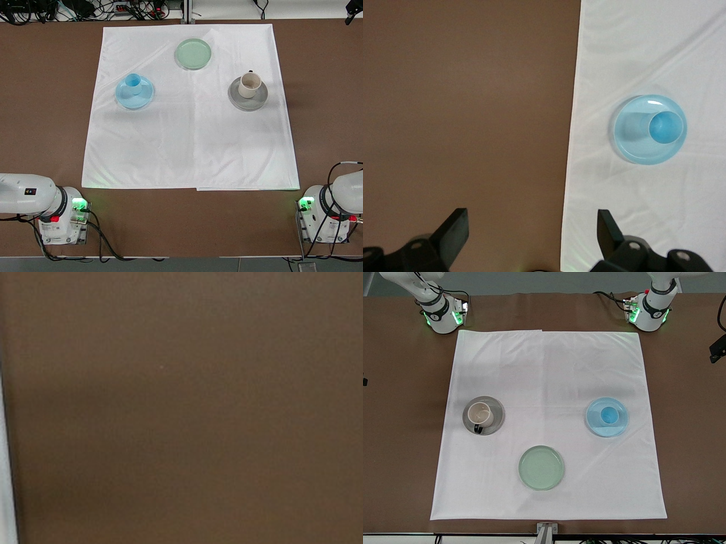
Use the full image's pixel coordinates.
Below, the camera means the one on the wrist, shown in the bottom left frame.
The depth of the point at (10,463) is 21.2 in.
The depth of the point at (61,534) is 21.9 in.
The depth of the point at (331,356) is 21.4 in.
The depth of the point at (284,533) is 22.5 in.
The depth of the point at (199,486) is 21.9 in.
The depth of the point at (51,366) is 20.8 in.
